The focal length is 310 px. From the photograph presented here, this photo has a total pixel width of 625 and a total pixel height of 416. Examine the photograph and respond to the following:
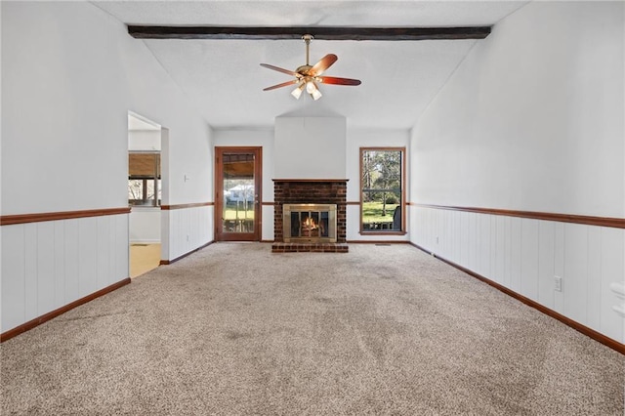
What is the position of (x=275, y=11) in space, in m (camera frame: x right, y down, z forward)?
(-0.39, -2.08, 3.27)

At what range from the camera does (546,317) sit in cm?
251

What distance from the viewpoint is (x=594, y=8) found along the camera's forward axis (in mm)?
2178

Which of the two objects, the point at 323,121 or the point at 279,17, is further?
the point at 323,121

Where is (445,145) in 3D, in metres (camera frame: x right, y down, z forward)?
(2.04, -0.97, 4.73)

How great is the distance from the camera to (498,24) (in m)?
3.33

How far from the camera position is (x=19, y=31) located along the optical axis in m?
2.22

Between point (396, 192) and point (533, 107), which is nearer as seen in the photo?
point (533, 107)

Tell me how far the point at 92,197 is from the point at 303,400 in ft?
9.10

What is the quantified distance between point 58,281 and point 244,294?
1556 millimetres

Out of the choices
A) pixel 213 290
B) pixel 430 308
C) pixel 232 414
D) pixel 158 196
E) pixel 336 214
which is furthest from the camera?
pixel 158 196

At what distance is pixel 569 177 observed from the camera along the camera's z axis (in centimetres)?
239

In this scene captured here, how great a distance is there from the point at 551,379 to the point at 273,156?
18.9 feet

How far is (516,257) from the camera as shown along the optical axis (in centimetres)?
303

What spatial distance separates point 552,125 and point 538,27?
906mm

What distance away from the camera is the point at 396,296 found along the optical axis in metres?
3.02

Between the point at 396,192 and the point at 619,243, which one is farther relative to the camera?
the point at 396,192

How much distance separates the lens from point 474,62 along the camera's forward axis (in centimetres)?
385

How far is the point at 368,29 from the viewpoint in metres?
3.61

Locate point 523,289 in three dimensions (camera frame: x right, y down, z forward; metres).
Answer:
(1.98, 0.76, 2.89)

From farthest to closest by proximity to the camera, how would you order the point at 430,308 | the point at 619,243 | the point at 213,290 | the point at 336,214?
the point at 336,214, the point at 213,290, the point at 430,308, the point at 619,243

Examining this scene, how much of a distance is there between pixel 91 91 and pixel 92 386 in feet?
8.61

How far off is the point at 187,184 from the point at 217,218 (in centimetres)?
164
